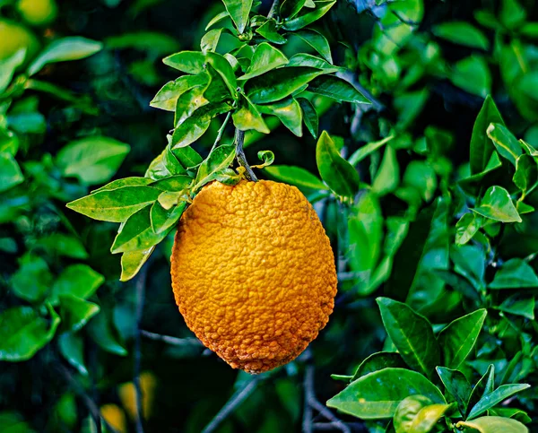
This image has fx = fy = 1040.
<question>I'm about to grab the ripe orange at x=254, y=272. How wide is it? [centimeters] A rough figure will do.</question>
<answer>roughly 8 cm</answer>
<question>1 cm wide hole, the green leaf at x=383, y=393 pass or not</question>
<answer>no</answer>
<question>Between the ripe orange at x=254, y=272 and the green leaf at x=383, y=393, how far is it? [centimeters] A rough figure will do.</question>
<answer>roughly 10 cm</answer>
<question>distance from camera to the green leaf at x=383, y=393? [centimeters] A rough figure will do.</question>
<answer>roughly 54 cm</answer>
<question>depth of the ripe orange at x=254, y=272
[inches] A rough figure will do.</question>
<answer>roughly 20 in</answer>
